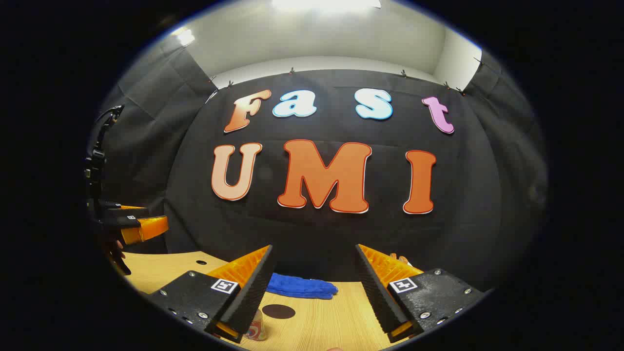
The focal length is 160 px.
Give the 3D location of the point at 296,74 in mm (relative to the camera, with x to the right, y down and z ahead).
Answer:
(-110, -785, 810)

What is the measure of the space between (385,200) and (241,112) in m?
0.897

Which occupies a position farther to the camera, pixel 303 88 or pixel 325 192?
pixel 303 88

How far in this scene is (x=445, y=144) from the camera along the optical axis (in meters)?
0.528

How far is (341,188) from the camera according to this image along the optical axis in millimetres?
554

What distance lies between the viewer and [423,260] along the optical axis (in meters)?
0.445

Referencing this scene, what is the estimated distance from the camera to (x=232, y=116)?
77.6 cm

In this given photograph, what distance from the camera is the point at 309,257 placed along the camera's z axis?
1.775 ft

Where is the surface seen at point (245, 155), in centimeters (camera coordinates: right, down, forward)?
(-30.8, -12.6, 65.8)

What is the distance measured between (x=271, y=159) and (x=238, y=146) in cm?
21.6

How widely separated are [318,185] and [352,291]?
19.86 inches

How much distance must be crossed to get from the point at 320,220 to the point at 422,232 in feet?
1.348

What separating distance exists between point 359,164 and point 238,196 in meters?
0.513

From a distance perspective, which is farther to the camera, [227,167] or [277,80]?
[277,80]

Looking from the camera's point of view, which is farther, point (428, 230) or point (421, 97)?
point (421, 97)

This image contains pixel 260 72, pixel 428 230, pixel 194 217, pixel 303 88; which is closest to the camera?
pixel 428 230

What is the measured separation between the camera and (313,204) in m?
0.562

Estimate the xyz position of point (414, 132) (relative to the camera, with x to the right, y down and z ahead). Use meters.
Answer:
(0.450, -0.241, 0.570)

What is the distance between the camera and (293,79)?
0.799m

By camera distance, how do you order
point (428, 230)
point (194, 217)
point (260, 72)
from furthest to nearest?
point (260, 72), point (194, 217), point (428, 230)

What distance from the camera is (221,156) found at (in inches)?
26.89

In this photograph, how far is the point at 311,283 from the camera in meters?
0.476

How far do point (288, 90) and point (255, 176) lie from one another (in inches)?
23.61
